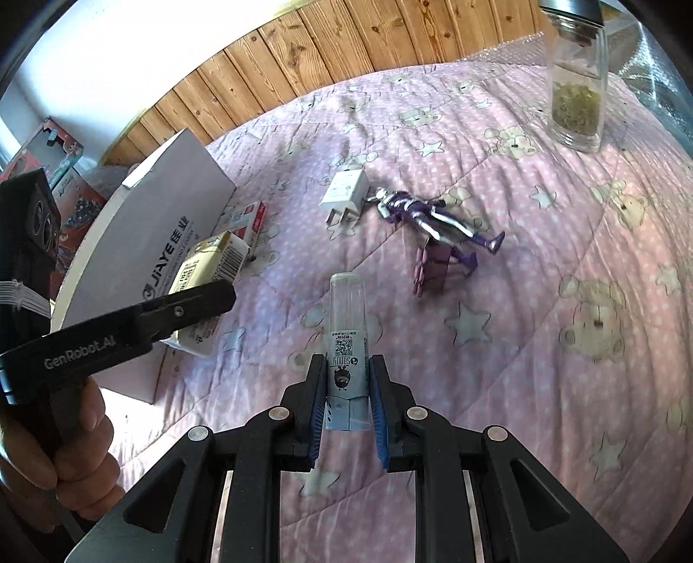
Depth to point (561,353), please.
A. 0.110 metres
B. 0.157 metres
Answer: A
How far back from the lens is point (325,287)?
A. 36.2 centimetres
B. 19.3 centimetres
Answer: B
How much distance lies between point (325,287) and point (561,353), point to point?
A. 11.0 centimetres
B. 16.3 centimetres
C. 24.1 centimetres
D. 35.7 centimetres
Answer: B
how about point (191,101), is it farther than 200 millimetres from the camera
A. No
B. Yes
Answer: B
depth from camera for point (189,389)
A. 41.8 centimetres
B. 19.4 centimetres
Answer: B
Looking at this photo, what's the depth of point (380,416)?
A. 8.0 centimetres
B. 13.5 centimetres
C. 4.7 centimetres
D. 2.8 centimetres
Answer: A
